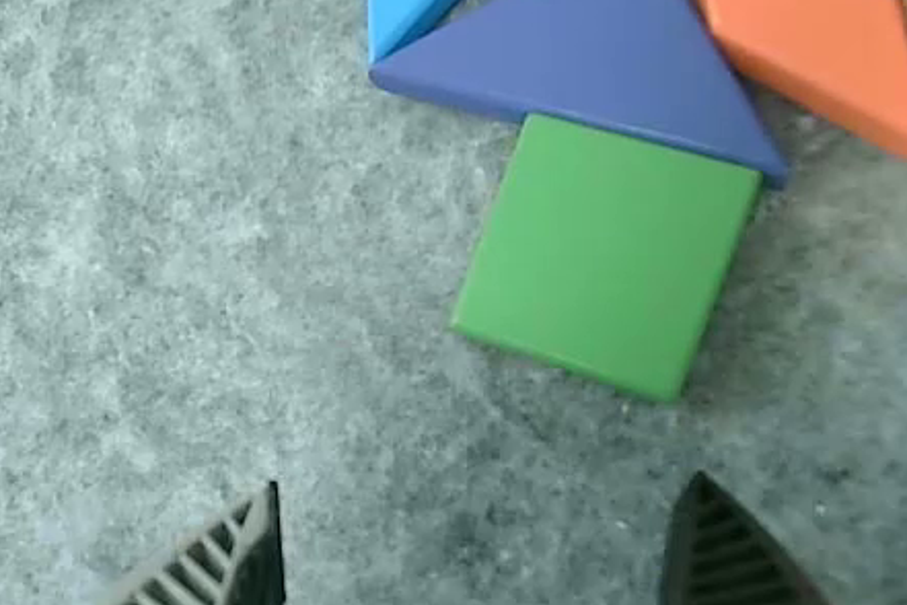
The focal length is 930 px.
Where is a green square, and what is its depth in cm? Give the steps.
Position in the image: (607, 243)
Edges: (491, 214), (717, 289)
Apparent span = √((717 - 491)² + (289 - 214)²) = 238 px
Actual span ≈ 3.0 cm
Depth = focal length × actual span / apparent span = 930 × 3.0 / 238 = 11.7 cm
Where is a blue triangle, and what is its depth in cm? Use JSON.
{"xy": [599, 44], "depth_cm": 12.6}
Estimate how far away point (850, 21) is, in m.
0.118
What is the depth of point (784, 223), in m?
0.129
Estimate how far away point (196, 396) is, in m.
0.149
